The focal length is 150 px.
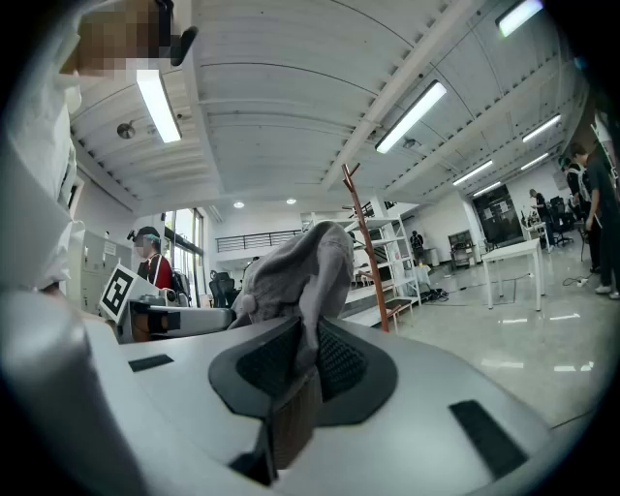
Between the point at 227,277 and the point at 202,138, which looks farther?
the point at 227,277

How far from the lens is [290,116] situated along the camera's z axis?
1.46 meters

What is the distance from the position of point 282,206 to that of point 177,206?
546.5 cm

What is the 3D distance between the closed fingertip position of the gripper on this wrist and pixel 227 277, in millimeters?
3389

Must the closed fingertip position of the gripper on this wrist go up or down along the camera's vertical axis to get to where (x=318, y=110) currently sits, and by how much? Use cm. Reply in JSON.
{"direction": "up", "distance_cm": 171.8}

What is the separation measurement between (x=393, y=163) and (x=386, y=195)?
3.918 ft

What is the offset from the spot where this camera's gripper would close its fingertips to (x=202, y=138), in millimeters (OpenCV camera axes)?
(-1206, -1275, 1104)

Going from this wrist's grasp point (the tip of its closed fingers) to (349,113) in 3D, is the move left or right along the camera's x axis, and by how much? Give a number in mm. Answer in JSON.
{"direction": "right", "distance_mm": 517}

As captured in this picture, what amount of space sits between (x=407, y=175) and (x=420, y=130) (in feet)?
4.59

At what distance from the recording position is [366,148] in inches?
85.40

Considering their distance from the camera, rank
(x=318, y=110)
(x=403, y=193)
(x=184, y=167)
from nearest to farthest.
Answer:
1. (x=318, y=110)
2. (x=184, y=167)
3. (x=403, y=193)

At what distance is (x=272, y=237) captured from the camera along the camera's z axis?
7.48m

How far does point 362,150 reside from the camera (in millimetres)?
2217

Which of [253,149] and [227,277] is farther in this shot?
[227,277]

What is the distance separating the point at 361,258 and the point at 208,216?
24.878 feet

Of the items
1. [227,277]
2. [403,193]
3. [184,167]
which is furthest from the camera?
[403,193]

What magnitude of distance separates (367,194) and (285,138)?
98.31 inches

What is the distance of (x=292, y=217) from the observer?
7606 mm

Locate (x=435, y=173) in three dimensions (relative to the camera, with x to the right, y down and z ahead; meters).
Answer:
(3.381, -1.949, 3.006)

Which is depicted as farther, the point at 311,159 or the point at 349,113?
the point at 311,159

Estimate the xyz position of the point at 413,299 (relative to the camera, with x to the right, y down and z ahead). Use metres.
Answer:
(2.112, 1.107, 2.551)

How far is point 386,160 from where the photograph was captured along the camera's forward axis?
2.51 meters

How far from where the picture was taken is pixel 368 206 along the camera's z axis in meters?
7.05

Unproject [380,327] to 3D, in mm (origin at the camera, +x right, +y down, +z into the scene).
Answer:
(1178, 1381, 2145)

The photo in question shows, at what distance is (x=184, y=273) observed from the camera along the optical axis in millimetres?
4300

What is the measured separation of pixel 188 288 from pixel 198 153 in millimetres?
3711

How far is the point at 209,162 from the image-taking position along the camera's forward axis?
158.9cm
